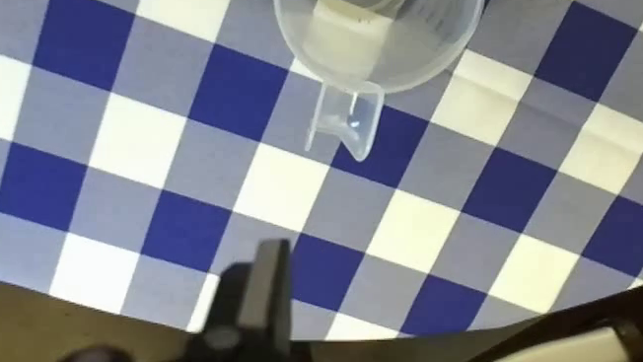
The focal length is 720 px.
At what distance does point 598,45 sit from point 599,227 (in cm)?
11.3

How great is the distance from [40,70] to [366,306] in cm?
22.8

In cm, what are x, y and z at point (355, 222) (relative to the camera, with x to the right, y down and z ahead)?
(2.0, 2.4, 42.3)

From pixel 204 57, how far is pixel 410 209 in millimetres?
145

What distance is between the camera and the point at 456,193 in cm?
42.0

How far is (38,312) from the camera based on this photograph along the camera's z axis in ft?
4.384

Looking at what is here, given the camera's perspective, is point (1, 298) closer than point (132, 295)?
No

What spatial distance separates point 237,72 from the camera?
0.382m

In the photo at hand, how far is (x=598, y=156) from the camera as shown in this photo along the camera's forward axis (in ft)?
1.362

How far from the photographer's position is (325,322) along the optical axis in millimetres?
449

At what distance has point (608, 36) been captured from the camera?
15.22 inches

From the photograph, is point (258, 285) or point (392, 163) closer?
point (258, 285)

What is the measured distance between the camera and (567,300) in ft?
1.492

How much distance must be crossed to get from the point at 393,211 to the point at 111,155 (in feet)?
0.527

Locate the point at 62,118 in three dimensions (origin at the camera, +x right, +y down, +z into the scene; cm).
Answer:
(-13.6, -3.3, 38.6)

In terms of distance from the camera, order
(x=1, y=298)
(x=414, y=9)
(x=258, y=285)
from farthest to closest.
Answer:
1. (x=1, y=298)
2. (x=414, y=9)
3. (x=258, y=285)

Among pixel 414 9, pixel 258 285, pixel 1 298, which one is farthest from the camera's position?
pixel 1 298

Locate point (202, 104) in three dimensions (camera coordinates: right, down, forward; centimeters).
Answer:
(-6.3, -4.1, 38.8)

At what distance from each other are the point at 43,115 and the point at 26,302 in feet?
3.433

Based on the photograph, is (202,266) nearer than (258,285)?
No

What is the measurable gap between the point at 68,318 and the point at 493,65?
44.94 inches

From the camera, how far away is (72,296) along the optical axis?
16.86 inches

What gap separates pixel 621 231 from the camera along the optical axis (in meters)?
0.437
